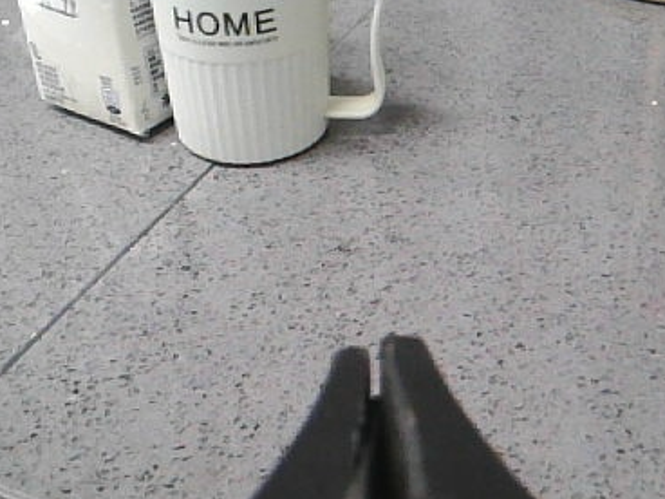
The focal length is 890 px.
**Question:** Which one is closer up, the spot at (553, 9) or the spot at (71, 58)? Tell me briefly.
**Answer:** the spot at (71, 58)

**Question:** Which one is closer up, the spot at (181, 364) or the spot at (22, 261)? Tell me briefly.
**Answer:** the spot at (181, 364)

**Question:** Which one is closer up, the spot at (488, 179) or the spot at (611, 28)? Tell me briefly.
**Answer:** the spot at (488, 179)

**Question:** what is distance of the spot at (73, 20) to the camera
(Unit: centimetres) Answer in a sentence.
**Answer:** It's roughly 41.4 cm from the lens.

